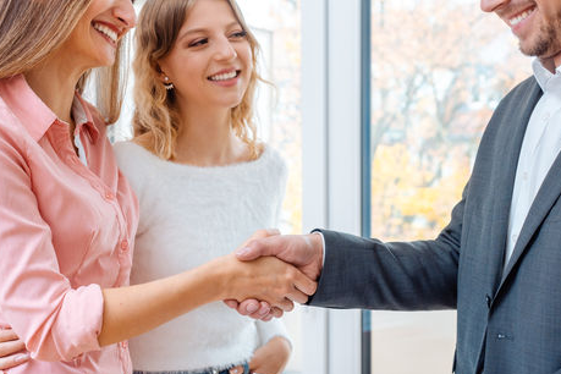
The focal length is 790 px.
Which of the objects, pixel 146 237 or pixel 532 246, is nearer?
pixel 532 246

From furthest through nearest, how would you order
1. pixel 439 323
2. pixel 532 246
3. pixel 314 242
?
pixel 439 323, pixel 314 242, pixel 532 246

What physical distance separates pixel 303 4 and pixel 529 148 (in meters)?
0.88

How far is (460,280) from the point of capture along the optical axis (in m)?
1.32

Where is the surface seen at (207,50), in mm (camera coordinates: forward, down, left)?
(1618, -276, 148)

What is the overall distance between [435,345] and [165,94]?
87cm

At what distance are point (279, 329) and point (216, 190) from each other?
13.4 inches

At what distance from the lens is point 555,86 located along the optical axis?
1234 mm

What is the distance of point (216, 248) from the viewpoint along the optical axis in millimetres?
1551

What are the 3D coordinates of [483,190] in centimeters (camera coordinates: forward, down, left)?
(131, 1, -34)

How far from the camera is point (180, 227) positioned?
153 cm

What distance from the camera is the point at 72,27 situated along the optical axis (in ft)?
4.19

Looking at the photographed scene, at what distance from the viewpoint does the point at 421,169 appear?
189 cm

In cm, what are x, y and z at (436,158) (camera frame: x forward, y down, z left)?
(187, -7, -37)

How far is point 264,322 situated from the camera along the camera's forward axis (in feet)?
5.51

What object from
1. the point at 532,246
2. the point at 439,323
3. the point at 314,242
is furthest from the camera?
the point at 439,323

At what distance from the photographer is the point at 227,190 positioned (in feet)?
5.24

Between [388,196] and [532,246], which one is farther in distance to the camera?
[388,196]

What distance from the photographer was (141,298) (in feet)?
3.95

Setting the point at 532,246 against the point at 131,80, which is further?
the point at 131,80

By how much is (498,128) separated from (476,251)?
0.77ft

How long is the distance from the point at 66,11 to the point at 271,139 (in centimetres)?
91

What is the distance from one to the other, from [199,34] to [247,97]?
7.7 inches
